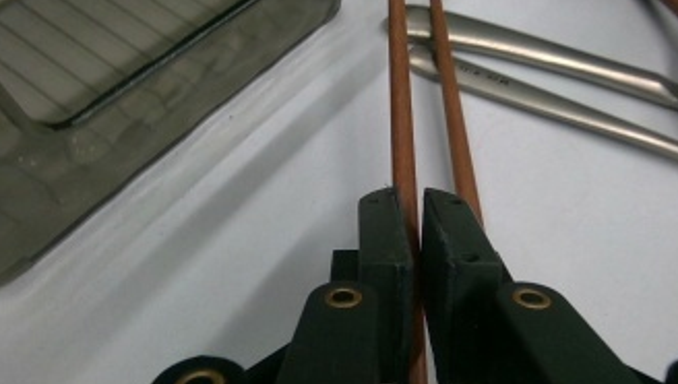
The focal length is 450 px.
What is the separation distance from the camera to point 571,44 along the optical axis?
0.181m

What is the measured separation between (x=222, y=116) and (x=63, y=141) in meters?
0.051

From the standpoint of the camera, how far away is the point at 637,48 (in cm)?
18.3

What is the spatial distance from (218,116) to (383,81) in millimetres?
58

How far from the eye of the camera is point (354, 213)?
13.4 cm

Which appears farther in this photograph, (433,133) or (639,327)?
(433,133)

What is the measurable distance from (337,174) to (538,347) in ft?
0.301

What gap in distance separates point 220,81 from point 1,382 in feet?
0.305

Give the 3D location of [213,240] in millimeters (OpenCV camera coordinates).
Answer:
(-34, 13, 127)

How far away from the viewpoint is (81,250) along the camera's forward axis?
12.2 cm

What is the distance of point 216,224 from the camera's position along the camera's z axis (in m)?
0.129

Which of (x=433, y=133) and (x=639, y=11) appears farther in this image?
(x=639, y=11)

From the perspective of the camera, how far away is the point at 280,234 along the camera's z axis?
12.9 centimetres

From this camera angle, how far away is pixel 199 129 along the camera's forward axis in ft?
0.473

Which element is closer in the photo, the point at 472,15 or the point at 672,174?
the point at 672,174

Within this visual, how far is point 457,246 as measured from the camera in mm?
75

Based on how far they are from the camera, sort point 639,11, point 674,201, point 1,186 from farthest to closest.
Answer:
point 639,11 > point 674,201 > point 1,186

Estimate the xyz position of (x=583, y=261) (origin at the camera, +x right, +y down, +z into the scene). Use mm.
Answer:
(75, 21, 131)

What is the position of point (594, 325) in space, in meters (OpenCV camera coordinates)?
(0.073, 0.038, 0.122)

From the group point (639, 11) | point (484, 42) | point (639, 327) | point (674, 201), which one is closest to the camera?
point (639, 327)

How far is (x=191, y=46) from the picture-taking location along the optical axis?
12.0 centimetres

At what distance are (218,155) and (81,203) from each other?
3.8cm
